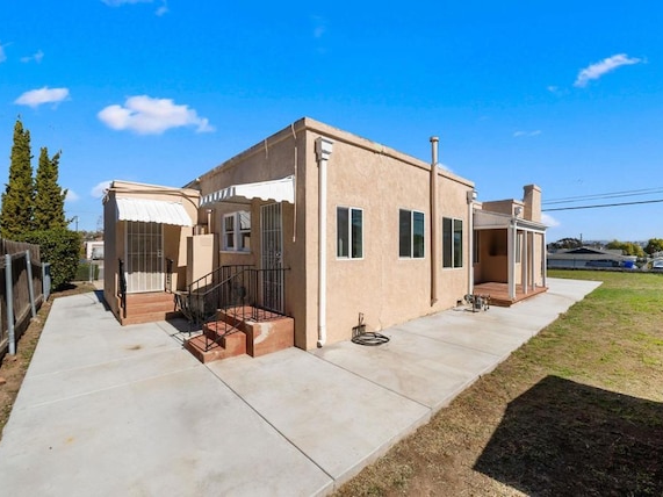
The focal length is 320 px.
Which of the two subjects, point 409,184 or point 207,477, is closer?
point 207,477

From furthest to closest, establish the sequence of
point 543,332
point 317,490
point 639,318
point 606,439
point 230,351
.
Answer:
1. point 639,318
2. point 543,332
3. point 230,351
4. point 606,439
5. point 317,490

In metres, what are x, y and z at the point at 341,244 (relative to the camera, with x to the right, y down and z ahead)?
(0.23, -0.09, 6.95)

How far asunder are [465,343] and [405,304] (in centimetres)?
207

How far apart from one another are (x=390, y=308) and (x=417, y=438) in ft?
15.3

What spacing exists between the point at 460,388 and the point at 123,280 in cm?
891

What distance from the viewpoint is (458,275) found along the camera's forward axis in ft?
35.3

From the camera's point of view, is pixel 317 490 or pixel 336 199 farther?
pixel 336 199

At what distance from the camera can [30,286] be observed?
9.45 meters

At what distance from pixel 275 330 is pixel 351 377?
1.95m

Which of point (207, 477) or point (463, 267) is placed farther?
point (463, 267)

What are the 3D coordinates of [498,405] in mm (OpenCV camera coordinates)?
(2259, 2125, 4298)

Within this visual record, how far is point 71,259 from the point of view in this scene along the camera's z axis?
15.9 m

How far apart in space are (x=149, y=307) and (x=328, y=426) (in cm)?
722

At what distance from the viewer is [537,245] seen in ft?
52.7

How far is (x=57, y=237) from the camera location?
15475 millimetres

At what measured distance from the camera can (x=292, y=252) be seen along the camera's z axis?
6.63m

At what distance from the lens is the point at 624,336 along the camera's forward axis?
765cm

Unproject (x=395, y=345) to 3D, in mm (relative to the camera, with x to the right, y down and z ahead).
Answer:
(1331, 2022, 6639)

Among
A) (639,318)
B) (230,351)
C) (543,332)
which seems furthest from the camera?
(639,318)

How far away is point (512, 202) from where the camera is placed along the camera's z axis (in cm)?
1537

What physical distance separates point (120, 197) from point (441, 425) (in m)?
9.61

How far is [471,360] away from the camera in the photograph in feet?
18.9
